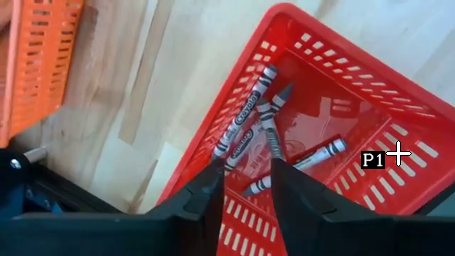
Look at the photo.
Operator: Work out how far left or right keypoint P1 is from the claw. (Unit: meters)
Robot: right 0.089
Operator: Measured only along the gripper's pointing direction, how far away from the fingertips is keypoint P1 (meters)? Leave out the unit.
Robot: 0.025
